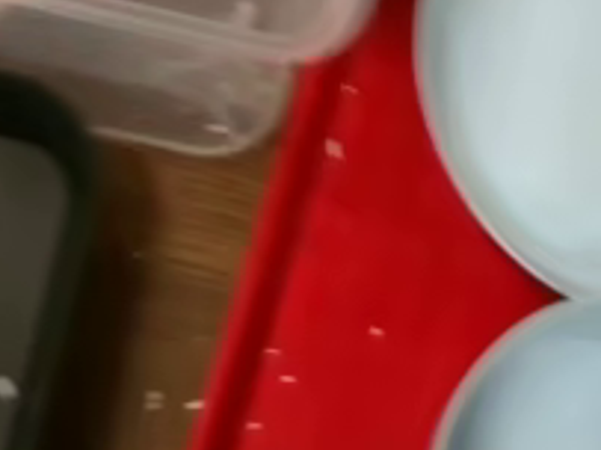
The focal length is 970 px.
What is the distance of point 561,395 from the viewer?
1.033 feet

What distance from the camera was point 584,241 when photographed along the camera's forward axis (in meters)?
0.329

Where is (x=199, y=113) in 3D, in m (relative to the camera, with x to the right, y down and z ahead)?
(-0.029, -0.034, 0.309)

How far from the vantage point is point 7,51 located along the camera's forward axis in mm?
270

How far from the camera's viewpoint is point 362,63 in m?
0.326

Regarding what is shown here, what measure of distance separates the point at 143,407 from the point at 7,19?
12.4cm

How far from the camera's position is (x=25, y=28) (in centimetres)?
24.1

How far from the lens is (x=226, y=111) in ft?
1.018

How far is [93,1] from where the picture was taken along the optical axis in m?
0.211

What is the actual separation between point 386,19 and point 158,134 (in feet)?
0.279

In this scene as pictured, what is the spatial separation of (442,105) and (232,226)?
79 millimetres

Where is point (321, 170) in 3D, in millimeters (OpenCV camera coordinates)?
(8, -18, 319)

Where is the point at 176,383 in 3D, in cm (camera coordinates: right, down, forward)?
(-3.6, 4.8, 30.7)

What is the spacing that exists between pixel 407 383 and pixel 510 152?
8.7 cm

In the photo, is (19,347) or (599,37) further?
(599,37)

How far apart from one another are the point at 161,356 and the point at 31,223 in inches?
2.14

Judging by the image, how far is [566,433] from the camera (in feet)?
1.035

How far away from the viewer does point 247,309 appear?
0.989 ft

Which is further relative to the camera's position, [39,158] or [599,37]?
[599,37]

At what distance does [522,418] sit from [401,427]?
0.040 meters
